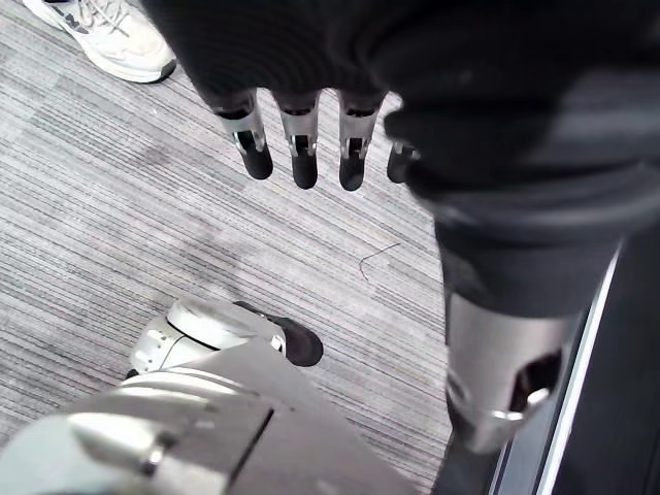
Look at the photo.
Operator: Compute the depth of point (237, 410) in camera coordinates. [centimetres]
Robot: 14
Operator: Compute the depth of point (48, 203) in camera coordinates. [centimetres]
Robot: 49
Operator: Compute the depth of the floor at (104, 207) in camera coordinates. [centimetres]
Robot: 51
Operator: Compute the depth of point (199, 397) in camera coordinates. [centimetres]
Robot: 15
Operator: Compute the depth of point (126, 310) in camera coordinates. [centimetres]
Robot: 50
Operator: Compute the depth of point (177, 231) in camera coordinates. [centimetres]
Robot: 54
